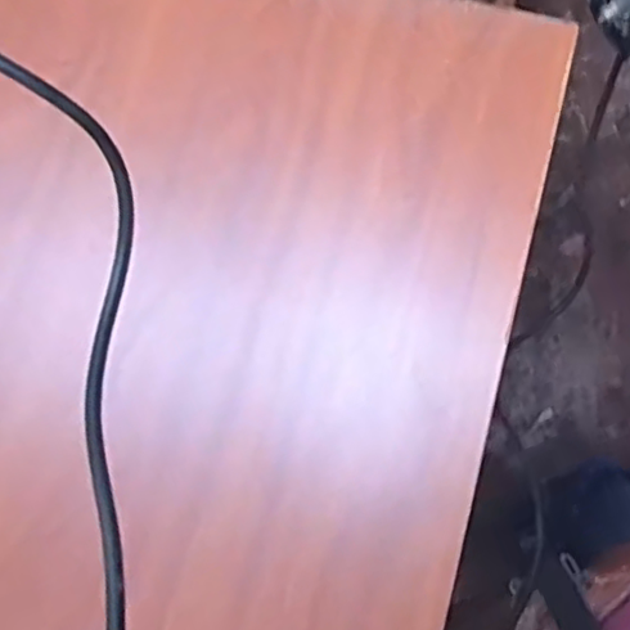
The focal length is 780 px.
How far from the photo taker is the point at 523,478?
1.246m

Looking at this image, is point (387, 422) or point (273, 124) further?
point (273, 124)

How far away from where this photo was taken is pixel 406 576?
1.566 ft

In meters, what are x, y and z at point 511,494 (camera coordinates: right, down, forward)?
(0.321, 0.294, 1.243)

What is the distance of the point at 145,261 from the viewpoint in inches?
21.22

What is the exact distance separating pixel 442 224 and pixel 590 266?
36.43 inches

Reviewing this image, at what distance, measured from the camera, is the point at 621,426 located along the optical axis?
1297mm

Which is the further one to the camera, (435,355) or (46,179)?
(46,179)

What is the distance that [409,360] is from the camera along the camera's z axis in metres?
0.503

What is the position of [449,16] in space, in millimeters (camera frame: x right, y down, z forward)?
(93, -207, 527)

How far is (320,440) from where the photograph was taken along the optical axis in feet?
1.661

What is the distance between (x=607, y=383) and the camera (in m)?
1.316

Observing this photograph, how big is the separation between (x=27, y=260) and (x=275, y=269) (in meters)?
0.162

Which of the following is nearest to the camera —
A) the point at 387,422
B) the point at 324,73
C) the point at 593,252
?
the point at 387,422

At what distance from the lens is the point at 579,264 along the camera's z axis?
1.346 m

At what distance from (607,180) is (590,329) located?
0.905 ft

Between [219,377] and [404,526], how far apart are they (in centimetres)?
15.1

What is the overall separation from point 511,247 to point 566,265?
0.909 m

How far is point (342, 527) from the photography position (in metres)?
0.494

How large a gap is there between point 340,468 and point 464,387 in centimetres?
9.4

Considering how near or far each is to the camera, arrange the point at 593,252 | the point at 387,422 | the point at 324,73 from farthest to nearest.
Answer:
1. the point at 593,252
2. the point at 324,73
3. the point at 387,422

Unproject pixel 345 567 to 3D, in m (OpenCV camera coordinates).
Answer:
(0.021, 0.156, 0.490)

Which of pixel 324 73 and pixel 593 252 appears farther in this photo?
pixel 593 252
